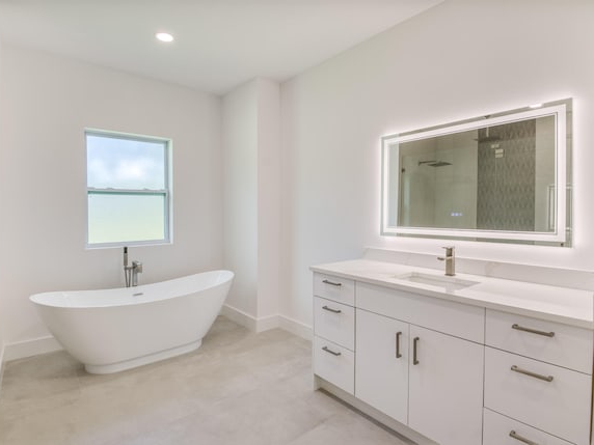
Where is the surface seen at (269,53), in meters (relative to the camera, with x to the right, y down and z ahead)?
(-0.25, -1.53, 3.03)

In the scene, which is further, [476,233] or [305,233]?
[305,233]

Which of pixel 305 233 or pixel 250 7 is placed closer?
pixel 250 7

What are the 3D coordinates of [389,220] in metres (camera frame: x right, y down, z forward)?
(0.73, -0.02, 2.70)

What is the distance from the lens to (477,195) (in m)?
2.19

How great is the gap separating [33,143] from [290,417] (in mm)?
3130

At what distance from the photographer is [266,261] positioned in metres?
3.69

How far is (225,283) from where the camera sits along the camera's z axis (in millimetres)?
3158

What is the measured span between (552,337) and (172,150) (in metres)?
3.67

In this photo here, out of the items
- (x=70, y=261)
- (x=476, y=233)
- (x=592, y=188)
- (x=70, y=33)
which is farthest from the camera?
(x=70, y=261)

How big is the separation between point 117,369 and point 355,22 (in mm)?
3297

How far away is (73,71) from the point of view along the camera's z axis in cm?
313

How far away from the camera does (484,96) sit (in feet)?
7.09

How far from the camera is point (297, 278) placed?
3.55 m

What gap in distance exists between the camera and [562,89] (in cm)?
185

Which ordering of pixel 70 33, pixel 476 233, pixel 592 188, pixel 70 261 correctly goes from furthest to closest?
pixel 70 261 > pixel 70 33 > pixel 476 233 > pixel 592 188

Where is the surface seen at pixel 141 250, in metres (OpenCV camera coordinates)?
(-1.69, 0.30, 3.60)

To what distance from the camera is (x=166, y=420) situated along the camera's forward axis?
81.4 inches

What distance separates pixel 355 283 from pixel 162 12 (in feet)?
7.64

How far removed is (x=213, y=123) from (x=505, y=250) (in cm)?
337

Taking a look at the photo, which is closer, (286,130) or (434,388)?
(434,388)

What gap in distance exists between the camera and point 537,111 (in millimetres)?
1933

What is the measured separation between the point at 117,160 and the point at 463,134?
3279 millimetres
